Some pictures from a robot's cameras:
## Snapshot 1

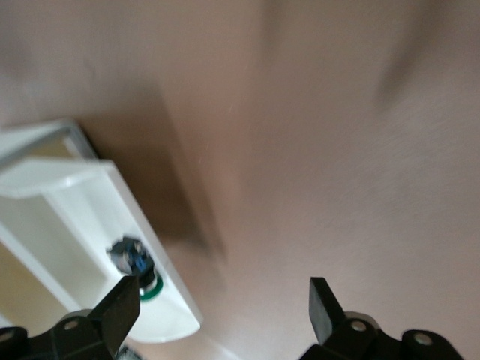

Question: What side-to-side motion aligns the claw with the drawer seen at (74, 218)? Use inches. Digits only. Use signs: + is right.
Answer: -9.8

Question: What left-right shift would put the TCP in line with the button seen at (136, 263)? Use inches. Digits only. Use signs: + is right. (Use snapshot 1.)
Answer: -4.5

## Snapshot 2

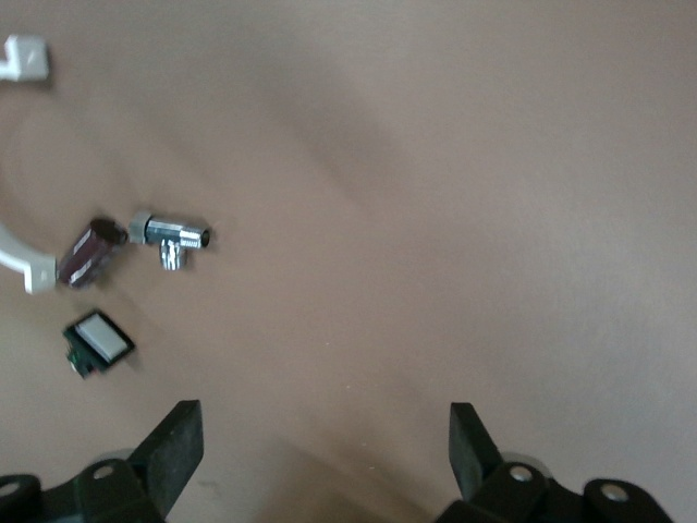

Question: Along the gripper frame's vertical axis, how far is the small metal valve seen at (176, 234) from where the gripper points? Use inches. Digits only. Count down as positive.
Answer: -2.8

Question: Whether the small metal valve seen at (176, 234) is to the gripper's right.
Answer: no

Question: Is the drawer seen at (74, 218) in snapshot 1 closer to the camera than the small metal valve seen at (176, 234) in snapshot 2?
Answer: no

